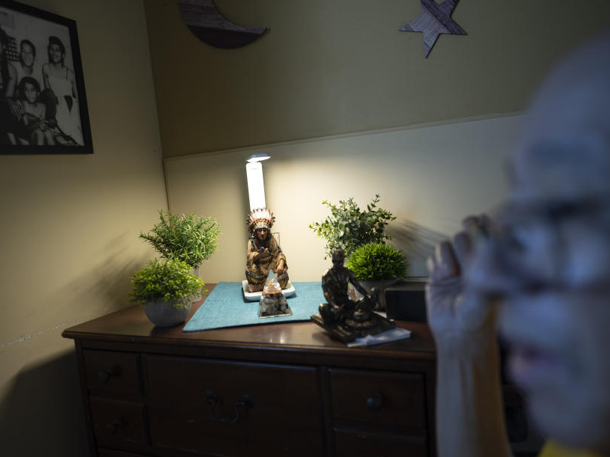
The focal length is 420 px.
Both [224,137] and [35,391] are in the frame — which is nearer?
[35,391]

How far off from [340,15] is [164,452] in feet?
5.42

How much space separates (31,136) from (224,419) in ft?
3.77

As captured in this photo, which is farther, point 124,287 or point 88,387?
point 124,287

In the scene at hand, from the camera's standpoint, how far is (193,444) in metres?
1.25

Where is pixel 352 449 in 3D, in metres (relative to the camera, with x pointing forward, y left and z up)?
(1.08, -0.12, -0.56)

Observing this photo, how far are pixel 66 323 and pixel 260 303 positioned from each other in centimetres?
77

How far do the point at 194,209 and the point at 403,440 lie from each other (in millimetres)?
1356

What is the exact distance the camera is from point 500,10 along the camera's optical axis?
1.43 m

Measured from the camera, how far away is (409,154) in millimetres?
1594

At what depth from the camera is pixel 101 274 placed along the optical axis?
5.53ft

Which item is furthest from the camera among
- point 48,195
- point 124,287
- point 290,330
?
point 124,287

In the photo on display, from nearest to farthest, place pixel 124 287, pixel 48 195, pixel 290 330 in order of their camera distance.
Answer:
pixel 290 330 < pixel 48 195 < pixel 124 287

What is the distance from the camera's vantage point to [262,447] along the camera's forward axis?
117 cm

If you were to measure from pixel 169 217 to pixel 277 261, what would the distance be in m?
0.66

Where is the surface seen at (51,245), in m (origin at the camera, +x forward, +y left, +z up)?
(1.50, 0.92, -0.06)

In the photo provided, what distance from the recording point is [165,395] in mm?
1275

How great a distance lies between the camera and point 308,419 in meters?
1.12

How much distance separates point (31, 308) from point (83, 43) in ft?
3.42

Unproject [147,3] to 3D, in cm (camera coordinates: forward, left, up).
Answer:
(196, 74, 105)

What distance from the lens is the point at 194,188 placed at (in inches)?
77.6

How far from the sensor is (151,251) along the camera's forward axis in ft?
6.31
